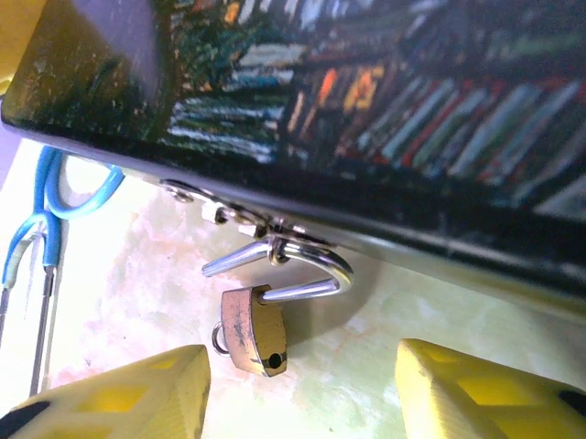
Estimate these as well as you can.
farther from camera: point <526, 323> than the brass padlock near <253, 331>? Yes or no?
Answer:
no
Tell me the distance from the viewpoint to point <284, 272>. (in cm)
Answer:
14.3 centimetres
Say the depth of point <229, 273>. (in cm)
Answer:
16.0 centimetres
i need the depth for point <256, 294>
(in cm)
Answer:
12.3 centimetres
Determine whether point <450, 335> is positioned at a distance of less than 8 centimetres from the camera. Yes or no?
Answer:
no
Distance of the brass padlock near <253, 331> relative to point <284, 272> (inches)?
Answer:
1.2 inches
